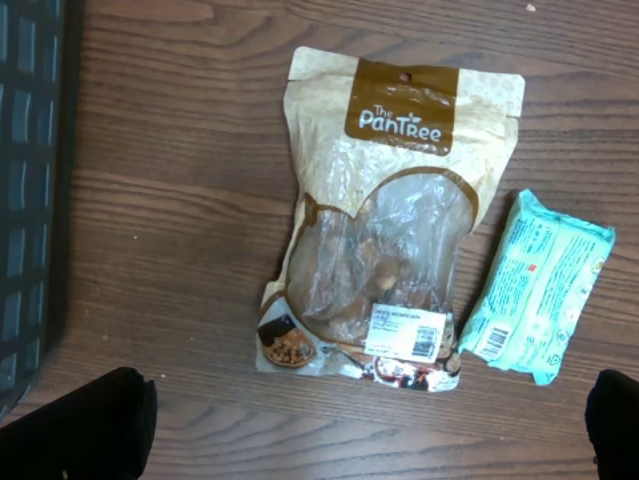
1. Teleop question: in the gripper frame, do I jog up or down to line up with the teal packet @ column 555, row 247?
down
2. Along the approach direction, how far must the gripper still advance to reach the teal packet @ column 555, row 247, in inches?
7.5 inches
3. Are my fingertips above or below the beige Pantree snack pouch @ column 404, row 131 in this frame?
below
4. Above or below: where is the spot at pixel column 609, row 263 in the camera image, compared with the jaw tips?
above
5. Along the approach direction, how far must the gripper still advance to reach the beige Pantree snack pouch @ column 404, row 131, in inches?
8.3 inches
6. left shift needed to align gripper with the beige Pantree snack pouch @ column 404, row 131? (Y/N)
N
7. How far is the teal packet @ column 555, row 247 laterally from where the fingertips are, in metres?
right: 0.134 metres
